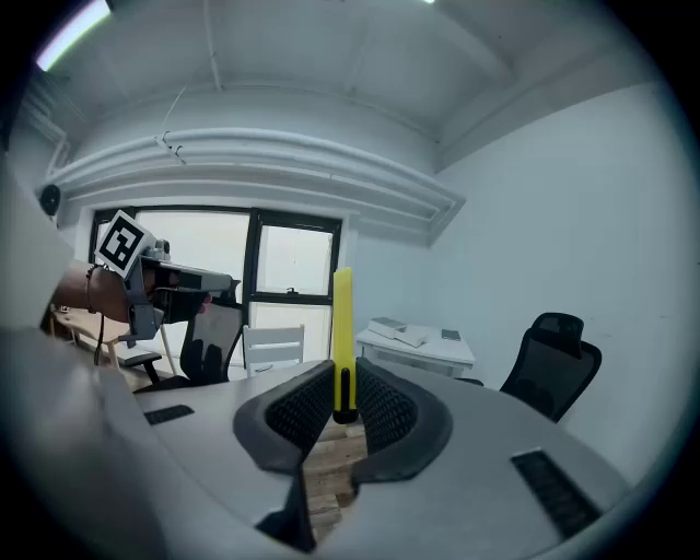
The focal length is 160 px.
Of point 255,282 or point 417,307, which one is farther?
point 417,307

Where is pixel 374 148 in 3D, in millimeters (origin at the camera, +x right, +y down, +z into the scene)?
(260, -1374, 1477)

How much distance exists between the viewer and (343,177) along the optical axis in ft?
4.361

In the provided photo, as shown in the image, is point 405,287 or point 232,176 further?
point 405,287

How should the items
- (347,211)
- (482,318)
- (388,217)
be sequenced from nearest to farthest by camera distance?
1. (482,318)
2. (347,211)
3. (388,217)

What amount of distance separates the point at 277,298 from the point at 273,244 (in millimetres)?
553

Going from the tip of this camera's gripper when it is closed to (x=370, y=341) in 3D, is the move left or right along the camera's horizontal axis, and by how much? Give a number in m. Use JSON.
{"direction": "right", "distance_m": 0.148}

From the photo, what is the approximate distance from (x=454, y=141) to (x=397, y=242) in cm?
151.5

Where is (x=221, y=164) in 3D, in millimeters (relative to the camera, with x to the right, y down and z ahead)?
(-1069, -945, 1005)

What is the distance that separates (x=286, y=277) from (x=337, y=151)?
1.249m

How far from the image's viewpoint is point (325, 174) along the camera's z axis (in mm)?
1283

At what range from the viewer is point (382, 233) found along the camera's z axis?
1670 millimetres

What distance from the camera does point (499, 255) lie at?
1044 mm

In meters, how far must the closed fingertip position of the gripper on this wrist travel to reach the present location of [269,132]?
1.300

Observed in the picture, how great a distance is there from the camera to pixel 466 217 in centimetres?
135.2

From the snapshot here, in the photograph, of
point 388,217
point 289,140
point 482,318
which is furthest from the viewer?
point 388,217

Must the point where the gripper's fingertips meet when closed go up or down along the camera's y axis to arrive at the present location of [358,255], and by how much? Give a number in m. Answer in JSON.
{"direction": "up", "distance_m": 0.273}

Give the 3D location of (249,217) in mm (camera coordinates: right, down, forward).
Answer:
(-999, -608, 1450)

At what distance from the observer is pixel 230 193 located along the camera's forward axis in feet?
3.952

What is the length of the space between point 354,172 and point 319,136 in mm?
632

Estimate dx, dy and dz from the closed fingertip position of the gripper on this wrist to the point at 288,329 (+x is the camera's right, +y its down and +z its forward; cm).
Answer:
(-36.9, 26.2, 83.9)

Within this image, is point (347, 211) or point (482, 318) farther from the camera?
point (347, 211)

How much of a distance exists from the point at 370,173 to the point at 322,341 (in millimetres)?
1772

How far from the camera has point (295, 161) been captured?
106.3 centimetres

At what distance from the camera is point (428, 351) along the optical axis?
3.072ft

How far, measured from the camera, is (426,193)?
4.586 ft

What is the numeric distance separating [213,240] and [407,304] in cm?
217.8
